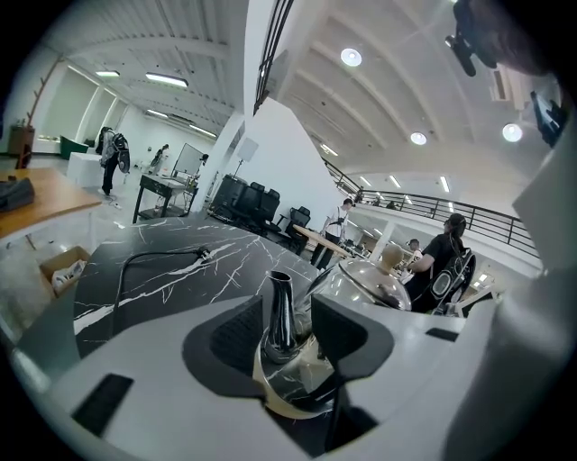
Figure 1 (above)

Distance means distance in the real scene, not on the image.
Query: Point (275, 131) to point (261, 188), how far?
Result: It comes to 193 cm.
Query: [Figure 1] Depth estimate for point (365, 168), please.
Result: Somewhere near 627 cm.
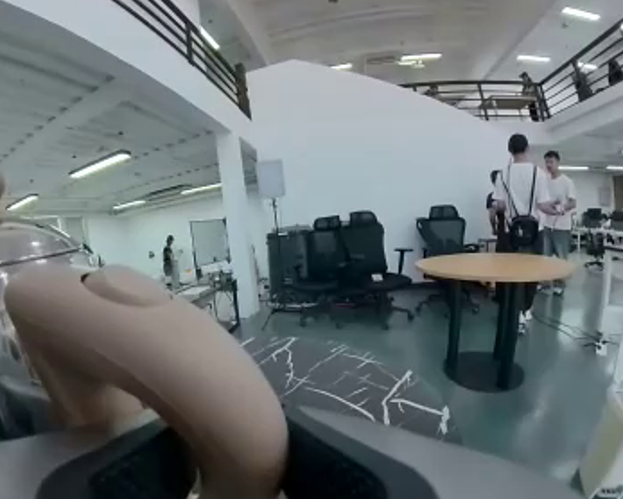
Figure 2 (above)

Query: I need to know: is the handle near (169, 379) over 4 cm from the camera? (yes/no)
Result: yes
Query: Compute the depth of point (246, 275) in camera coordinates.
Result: Approximately 323 cm.
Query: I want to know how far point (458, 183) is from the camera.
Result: About 379 cm.
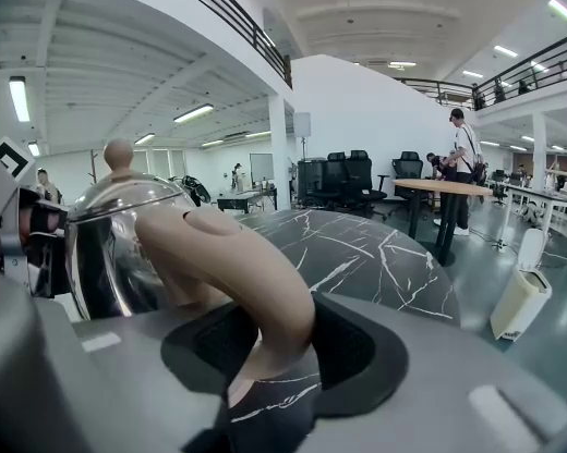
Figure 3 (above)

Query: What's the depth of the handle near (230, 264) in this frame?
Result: About 10 cm from the camera.
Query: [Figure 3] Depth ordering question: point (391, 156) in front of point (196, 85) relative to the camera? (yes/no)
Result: no
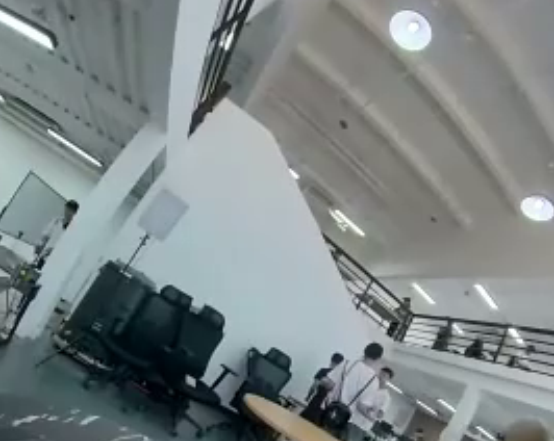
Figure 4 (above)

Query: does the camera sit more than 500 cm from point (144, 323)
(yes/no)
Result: no
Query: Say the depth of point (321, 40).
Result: 589 cm from the camera.
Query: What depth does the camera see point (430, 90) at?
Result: I'd say 518 cm.
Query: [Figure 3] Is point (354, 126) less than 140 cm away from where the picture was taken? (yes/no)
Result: no
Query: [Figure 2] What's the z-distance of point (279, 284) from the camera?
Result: Maybe 325 cm.
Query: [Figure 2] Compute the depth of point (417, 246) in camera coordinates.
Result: Its depth is about 385 cm.
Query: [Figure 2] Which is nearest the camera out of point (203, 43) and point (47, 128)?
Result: It looks like point (47, 128) is nearer.
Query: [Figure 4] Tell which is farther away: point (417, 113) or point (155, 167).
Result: Point (417, 113) is farther.
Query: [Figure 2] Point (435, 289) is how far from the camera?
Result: Point (435, 289) sits about 376 cm away.
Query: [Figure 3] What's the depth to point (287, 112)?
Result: Roughly 355 cm from the viewpoint.
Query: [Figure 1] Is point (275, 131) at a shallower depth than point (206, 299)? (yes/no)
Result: no
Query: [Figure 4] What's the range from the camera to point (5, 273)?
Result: Around 197 cm.
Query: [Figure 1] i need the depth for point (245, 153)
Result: Roughly 230 cm from the viewpoint.
